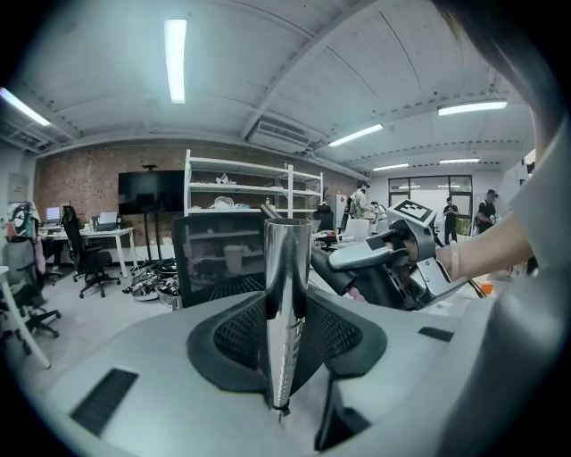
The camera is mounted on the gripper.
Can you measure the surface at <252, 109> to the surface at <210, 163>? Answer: Approximately 127 centimeters
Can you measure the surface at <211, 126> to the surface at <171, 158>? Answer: Approximately 117 centimeters
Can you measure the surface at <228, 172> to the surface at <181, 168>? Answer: Approximately 105 centimeters
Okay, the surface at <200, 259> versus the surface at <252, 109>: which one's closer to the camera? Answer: The surface at <200, 259>
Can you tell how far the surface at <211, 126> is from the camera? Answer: Approximately 250 centimeters
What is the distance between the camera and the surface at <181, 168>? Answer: Approximately 233 centimeters
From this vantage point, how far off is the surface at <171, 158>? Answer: Approximately 219 centimeters
